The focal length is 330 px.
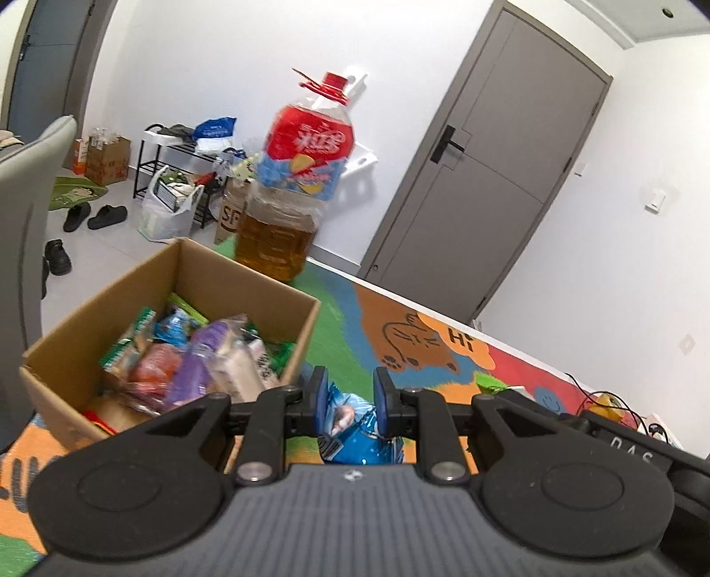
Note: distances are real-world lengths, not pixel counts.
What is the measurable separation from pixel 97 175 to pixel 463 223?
248.4 cm

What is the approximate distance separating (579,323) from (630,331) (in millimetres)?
301

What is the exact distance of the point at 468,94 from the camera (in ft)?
4.84

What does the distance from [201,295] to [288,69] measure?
1.77m

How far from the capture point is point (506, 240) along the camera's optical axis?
1.85m

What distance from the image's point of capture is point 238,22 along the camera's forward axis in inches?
53.88

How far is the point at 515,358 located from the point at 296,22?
1935mm

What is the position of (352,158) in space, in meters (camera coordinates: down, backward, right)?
(-0.742, -1.680, 0.001)

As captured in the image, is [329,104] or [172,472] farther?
[329,104]

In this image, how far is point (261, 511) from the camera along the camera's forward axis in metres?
0.05

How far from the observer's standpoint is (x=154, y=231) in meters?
1.51

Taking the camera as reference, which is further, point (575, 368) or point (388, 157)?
point (388, 157)

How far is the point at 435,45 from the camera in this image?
1364 mm

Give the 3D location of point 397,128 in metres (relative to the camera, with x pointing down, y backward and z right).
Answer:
(-0.915, -1.636, 0.251)

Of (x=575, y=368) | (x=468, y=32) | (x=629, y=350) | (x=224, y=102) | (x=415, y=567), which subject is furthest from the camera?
(x=224, y=102)

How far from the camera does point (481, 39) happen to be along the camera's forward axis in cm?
129.2

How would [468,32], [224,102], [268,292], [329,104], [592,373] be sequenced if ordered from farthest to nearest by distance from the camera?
[224,102], [468,32], [592,373], [329,104], [268,292]

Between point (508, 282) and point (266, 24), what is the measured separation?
2146mm

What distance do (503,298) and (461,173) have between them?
2.613ft

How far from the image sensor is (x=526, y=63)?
1312 millimetres

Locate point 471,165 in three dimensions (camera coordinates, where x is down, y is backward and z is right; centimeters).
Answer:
(-73.6, -167.3, 67.5)

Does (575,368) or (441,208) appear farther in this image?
(441,208)

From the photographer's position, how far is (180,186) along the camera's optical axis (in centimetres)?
150.4
